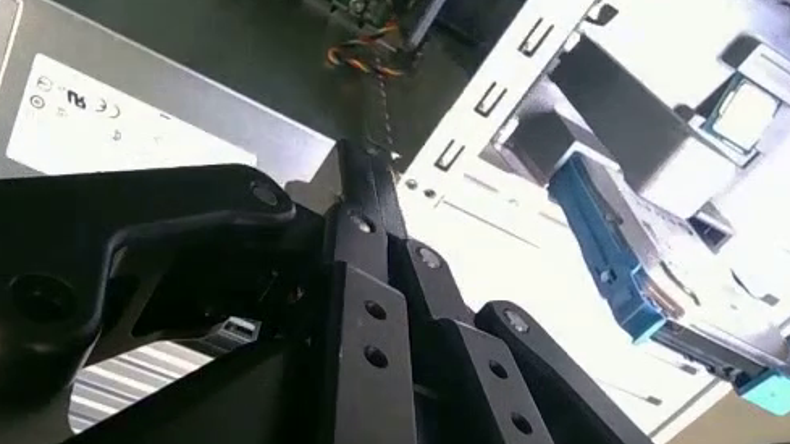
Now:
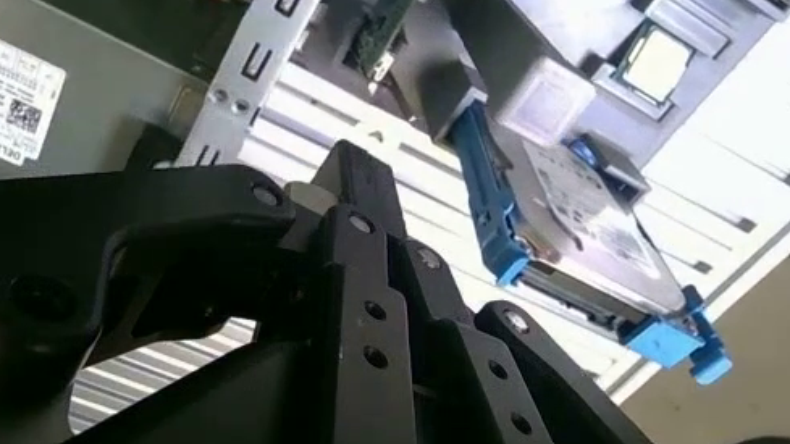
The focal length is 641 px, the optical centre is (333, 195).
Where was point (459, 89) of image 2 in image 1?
[561, 142]
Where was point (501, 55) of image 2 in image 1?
[630, 126]
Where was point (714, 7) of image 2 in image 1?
out of view
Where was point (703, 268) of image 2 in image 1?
[771, 300]
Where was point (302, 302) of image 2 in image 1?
on the gripper
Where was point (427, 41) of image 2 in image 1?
[528, 95]
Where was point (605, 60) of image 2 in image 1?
[695, 111]
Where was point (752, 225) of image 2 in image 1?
out of view
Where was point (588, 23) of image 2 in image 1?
[681, 77]
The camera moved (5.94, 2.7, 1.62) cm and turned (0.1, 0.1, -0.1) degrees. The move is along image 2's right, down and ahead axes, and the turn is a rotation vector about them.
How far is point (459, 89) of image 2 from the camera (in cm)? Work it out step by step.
Match in image 1: (561, 142)
Lens distortion: small
With the camera's turn undone = (561, 142) rotated by (-0.1, -0.1, 0.1) degrees = (560, 144)
Shift in x = 560 - 459 = 101 px
Pixels from centre = 560 - 333 = 227 px
Depth = (focal length * move right - pixels from centre * move ahead) / shift = (641 * 5.94 - 227 * 1.62) / 101 = (3807.54 - 367.74) / 101 = 3439.8 / 101 = 34.1 cm
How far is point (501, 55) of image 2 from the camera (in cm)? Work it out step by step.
Match in image 1: (630, 126)
Lens distortion: small
With the camera's turn undone = (630, 126) rotated by (-0.1, -0.1, 0.1) degrees = (629, 128)
Shift in x = 629 - 501 = 128 px
Pixels from centre = 629 - 333 = 296 px
Depth = (focal length * move right - pixels from centre * move ahead) / shift = (641 * 5.94 - 296 * 1.62) / 128 = (3807.54 - 479.52) / 128 = 3328.02 / 128 = 26.0 cm
